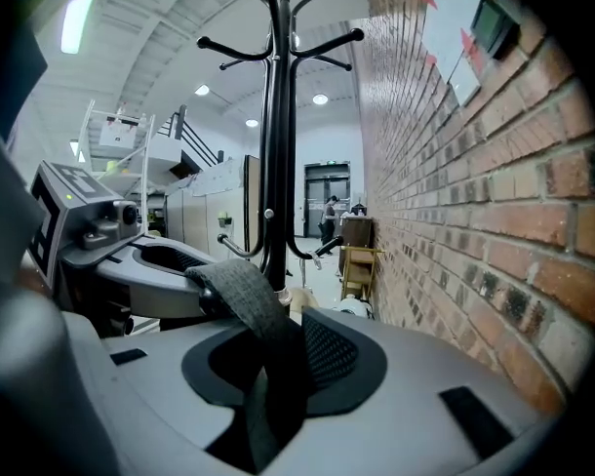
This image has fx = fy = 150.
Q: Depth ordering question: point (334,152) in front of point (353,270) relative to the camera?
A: no
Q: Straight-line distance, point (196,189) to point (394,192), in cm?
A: 268 cm
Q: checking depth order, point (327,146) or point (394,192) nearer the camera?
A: point (394,192)
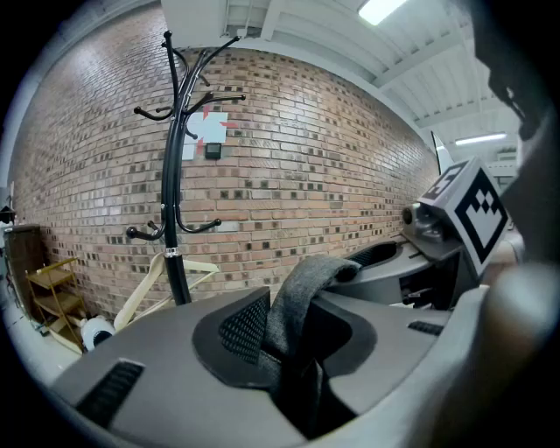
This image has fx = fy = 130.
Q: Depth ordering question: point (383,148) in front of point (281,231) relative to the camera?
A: no
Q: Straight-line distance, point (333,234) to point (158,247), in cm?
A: 113 cm
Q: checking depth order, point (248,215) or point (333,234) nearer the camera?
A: point (248,215)
